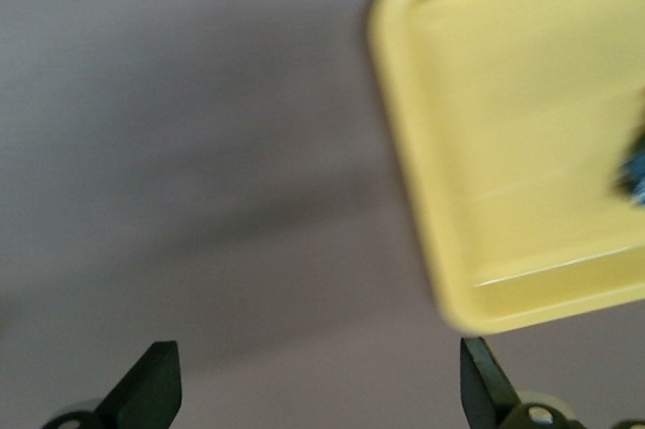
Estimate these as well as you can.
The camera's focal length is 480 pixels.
[request] Operator check: the yellow tray at pixel (519, 44) left or right of TCP?
[reply] Right.
[request] What's the forward offset of the yellow tray at pixel (519, 44) from the fingertips along the tool axis? A rough figure will do.
[reply] Approx. 146 mm.
[request] up or down, gripper frame, gripper line to the yellow tray at pixel (519, 44), how far
A rough figure will do.
[reply] Up by 123 mm.
